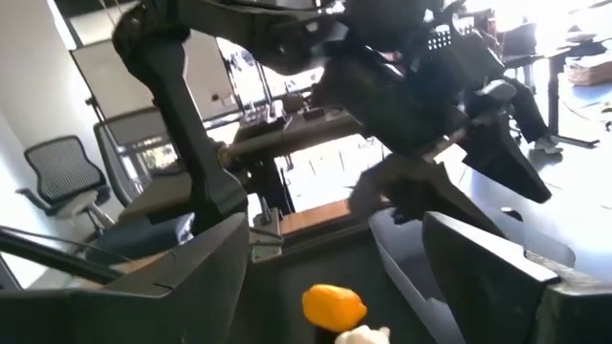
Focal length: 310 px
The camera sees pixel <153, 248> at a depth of 1.45 m.
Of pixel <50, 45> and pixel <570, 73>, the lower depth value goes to pixel <50, 45>.
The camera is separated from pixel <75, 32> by 2.90 m.
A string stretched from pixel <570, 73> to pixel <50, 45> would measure 5.38 m.
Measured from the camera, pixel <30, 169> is 2.94 m away.
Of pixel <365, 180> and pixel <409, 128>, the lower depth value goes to pixel <365, 180>.
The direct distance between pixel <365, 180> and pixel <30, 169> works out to 3.87 m.
